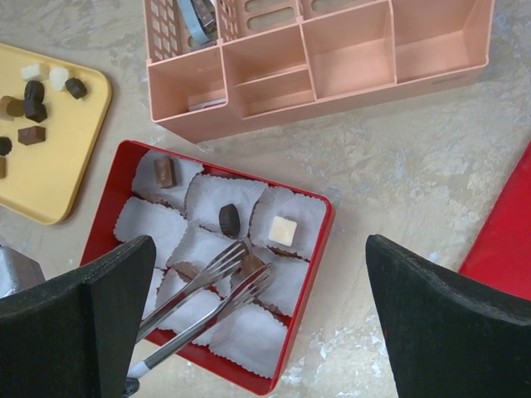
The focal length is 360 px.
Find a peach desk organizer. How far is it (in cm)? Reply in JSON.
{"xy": [392, 49], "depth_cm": 33.3}
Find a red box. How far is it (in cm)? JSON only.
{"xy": [120, 195], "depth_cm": 43.3}
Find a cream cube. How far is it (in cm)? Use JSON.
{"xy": [281, 232], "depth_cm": 38.8}
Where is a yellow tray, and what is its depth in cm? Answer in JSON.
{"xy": [37, 190], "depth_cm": 50.3}
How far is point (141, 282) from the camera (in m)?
0.132
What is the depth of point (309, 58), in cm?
34.9
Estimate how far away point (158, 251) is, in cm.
43.5
